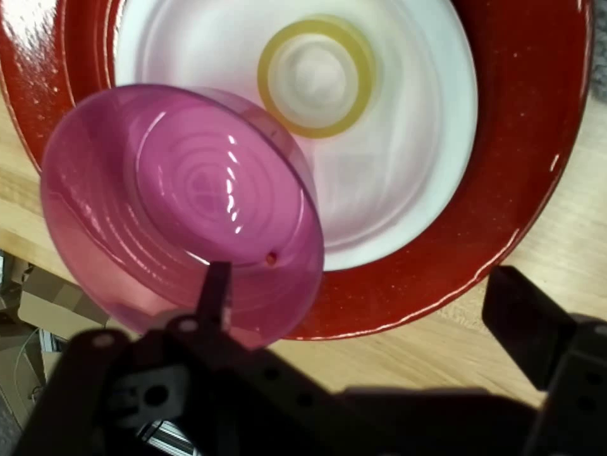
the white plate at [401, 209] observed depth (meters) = 0.20
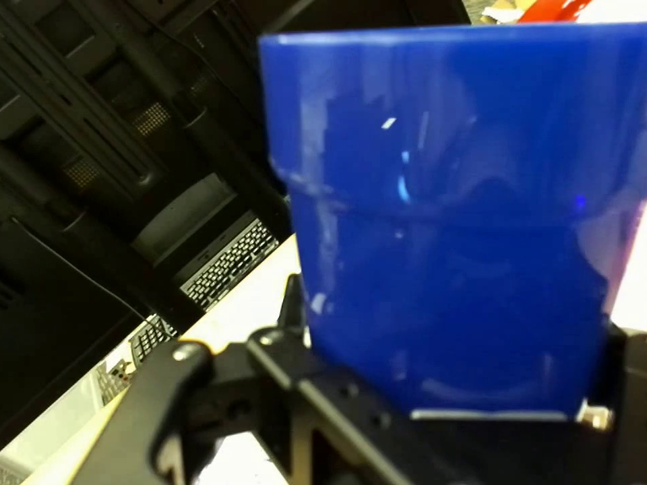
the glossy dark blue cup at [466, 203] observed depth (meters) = 0.08
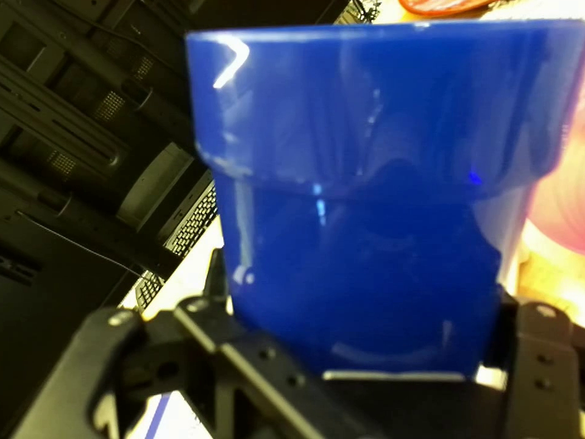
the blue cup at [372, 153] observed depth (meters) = 0.08
